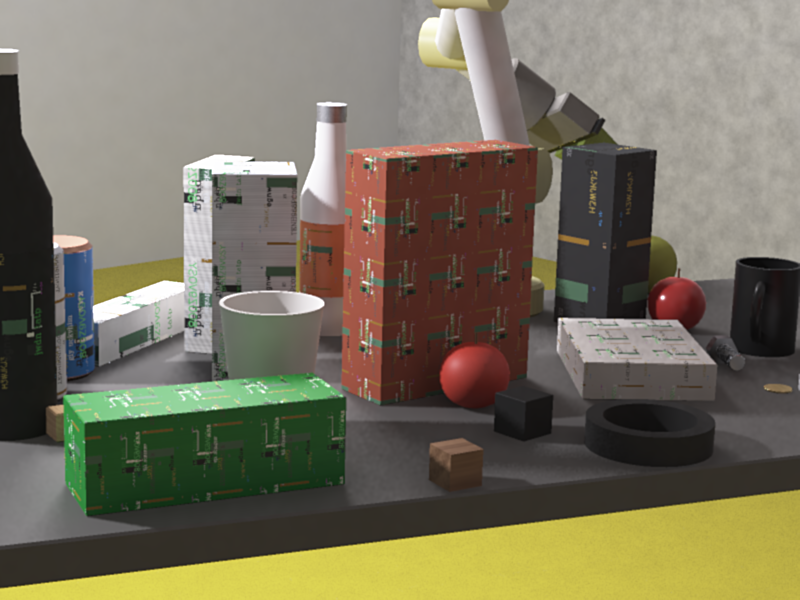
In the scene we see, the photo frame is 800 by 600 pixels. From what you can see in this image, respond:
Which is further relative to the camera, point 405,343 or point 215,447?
point 405,343

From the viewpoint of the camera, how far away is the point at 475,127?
208.39 inches

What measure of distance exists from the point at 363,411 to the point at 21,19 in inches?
135.75

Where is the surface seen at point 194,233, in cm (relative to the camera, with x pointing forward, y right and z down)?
(144.9, -19.4, -6.3)

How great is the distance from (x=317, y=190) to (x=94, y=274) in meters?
3.306

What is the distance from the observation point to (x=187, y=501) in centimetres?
108.1

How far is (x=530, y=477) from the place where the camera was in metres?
1.157

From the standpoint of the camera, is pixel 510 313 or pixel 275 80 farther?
pixel 275 80

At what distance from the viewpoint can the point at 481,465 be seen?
113.1 cm

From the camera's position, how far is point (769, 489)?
122.0 centimetres

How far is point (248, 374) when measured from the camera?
120.6cm

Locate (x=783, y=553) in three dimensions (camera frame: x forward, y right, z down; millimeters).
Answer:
(2680, 670, 443)

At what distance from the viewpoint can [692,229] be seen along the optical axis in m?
4.689

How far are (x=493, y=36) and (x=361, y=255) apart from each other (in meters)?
0.329

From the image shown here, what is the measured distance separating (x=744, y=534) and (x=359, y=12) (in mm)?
3047

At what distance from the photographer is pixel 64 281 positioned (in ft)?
4.410

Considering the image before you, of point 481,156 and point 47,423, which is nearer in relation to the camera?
point 47,423

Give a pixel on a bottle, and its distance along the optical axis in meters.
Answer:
(325, 218), 1.525 meters
